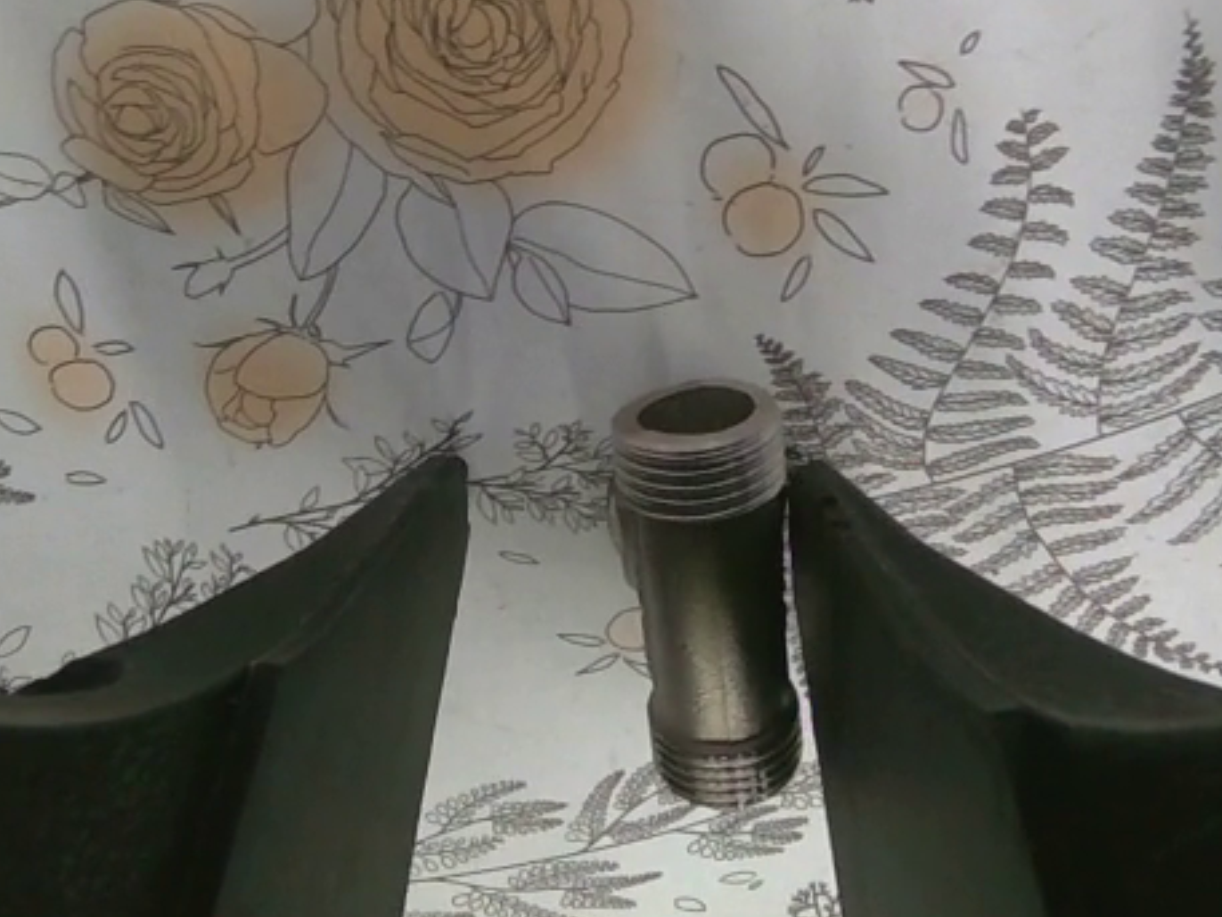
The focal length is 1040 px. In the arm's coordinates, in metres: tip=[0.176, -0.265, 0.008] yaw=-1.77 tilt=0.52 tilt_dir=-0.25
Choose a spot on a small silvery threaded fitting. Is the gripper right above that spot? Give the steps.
Small silvery threaded fitting: at (699, 450)
Going straight down, the gripper lands at: (621, 480)
Offset right in the image: about 0.008 m
Offset up in the image: about 0.014 m
Image right, in the arm's axes = (cos(yaw), sin(yaw)) = (cos(-1.77), sin(-1.77)) = (-0.198, -0.980)
Image up, in the arm's axes = (-sin(yaw), cos(yaw)) = (0.980, -0.198)
Move = offset right * image right + offset up * image up = 0.008 * (-0.198, -0.980) + 0.014 * (0.980, -0.198) = (0.012, -0.011) m
New position = tip + move = (0.176, -0.265) + (0.012, -0.011) = (0.188, -0.276) m
Length of the move = sqrt(0.012^2 + (-0.011)^2) = 0.016 m
Lined up (within 0.02 m)? 0.016 < 0.02, so yes
